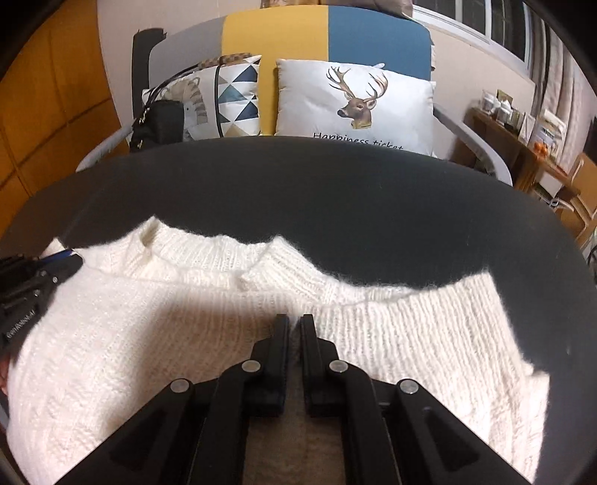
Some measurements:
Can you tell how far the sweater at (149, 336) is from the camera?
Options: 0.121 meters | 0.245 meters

0.121 meters

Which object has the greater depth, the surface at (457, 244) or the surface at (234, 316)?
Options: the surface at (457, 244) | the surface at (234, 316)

the surface at (457, 244)

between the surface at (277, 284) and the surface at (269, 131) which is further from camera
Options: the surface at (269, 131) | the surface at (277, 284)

the surface at (269, 131)

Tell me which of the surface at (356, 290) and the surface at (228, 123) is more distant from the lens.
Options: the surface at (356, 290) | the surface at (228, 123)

the surface at (228, 123)

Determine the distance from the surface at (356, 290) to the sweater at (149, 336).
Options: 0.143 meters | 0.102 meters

0.143 meters

